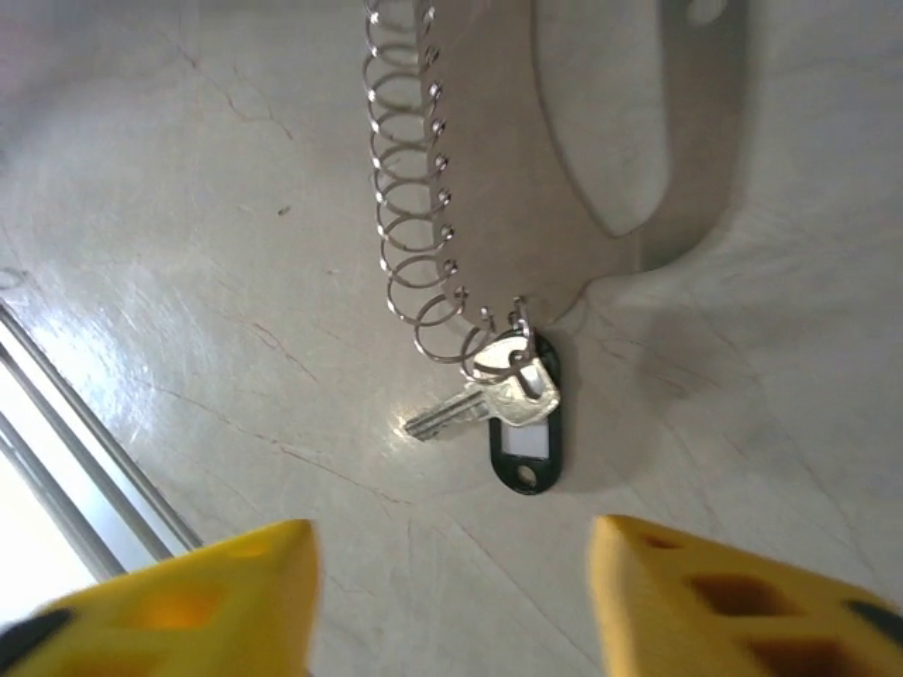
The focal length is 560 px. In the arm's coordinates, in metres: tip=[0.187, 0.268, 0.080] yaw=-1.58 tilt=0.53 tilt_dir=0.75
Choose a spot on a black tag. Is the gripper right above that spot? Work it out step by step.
Black tag: pixel (522, 446)
Where the gripper would land: (547, 442)
Error right in the image ≈ -0.007 m
Error up in the image ≈ -0.001 m
Image right, in the arm's axes = (cos(yaw), sin(yaw)) = (cos(-1.58), sin(-1.58)) = (-0.009, -1.000)
Image up, in the arm's axes = (-sin(yaw), cos(yaw)) = (1.000, -0.009)
Move = error right · image right + error up · image up = -0.007 · (-0.009, -1.000) + (-0.001) · (1.000, -0.009) = (-0.001, 0.007) m
Target = tip + move = (0.187, 0.268) + (-0.001, 0.007) = (0.186, 0.275) m
Distance to move = √((-0.001)² + 0.007²) = 0.007 m
Lined up (within 0.02 m)? 0.007 < 0.02, so yes
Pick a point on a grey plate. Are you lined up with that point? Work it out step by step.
Grey plate: pixel (642, 155)
Where the gripper would land: (547, 442)
Error right in the image ≈ 0.025 m
Error up in the image ≈ 0.078 m
Image right, in the arm's axes = (cos(yaw), sin(yaw)) = (cos(-1.58), sin(-1.58)) = (-0.009, -1.000)
Image up, in the arm's axes = (-sin(yaw), cos(yaw)) = (1.000, -0.009)
Move = error right · image right + error up · image up = 0.025 · (-0.009, -1.000) + 0.078 · (1.000, -0.009) = (0.078, -0.026) m
Target = tip + move = (0.187, 0.268) + (0.078, -0.026) = (0.265, 0.242) m
Distance to move = √(0.078² + (-0.026)²) = 0.082 m
Lined up (within 0.02 m)? 0.082 ≥ 0.02, so no
